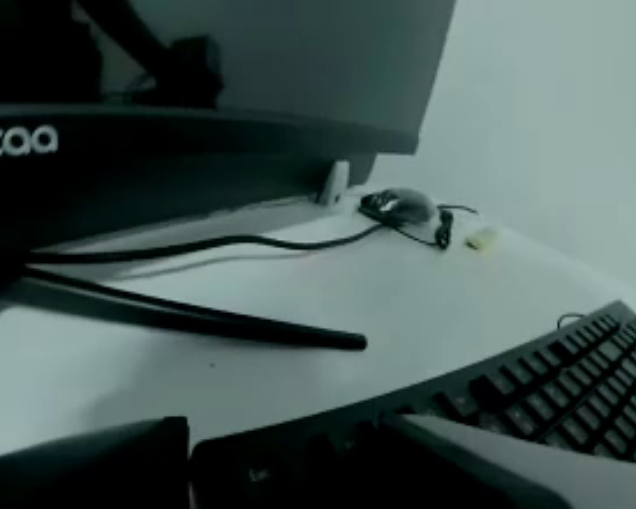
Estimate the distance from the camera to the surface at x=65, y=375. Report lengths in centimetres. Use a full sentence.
The camera's distance to the surface at x=65, y=375 comes out to 13 centimetres.
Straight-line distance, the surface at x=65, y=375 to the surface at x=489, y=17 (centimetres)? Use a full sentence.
Between the surface at x=65, y=375 and the surface at x=489, y=17, the distance is 83 centimetres.
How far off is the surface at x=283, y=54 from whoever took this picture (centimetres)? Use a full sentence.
The surface at x=283, y=54 lies at roughly 14 centimetres from the camera.
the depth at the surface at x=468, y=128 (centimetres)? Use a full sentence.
The camera sees the surface at x=468, y=128 at a depth of 66 centimetres.
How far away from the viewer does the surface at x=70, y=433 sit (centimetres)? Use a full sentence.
Looking through the camera, the surface at x=70, y=433 is about 11 centimetres away.
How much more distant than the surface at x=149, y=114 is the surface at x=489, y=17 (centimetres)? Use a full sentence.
Relative to the camera, the surface at x=489, y=17 is deeper than the surface at x=149, y=114 by 48 centimetres.
